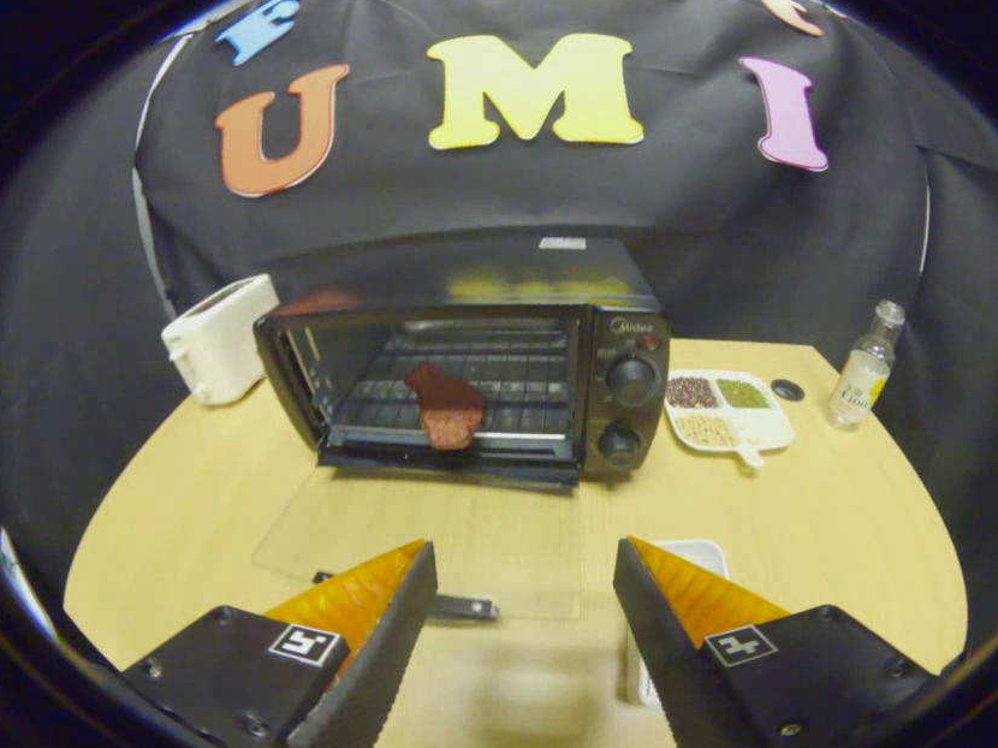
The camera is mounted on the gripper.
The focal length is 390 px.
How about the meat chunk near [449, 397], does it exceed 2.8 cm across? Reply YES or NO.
YES
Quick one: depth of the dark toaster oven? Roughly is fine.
26 cm
